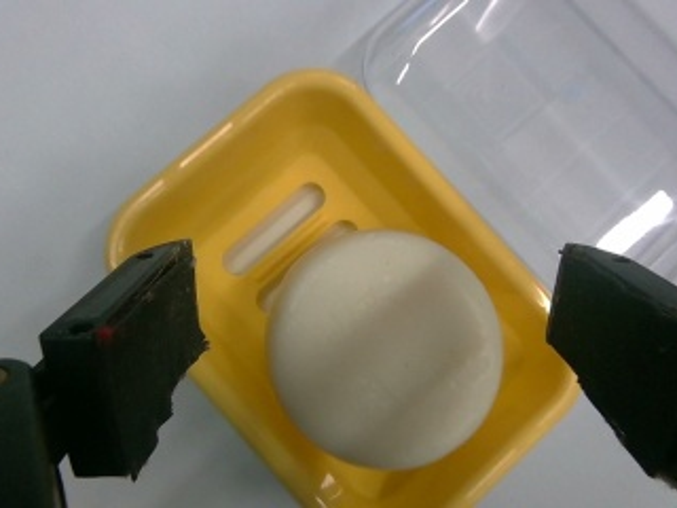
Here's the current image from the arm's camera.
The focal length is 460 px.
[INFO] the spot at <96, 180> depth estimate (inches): 7
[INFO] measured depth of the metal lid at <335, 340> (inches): Not visible
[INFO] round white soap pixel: <386, 360>
